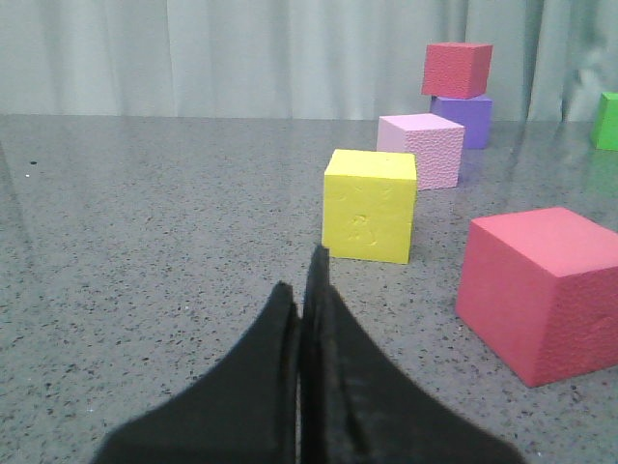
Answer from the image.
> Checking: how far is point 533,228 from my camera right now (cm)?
Approx. 23.8 centimetres
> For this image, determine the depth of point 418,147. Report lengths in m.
Approx. 0.437 metres
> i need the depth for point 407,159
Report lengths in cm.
Approx. 33.9 centimetres
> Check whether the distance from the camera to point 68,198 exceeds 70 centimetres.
No
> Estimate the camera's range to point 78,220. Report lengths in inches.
Approx. 15.1 inches
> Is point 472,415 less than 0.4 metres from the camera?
Yes
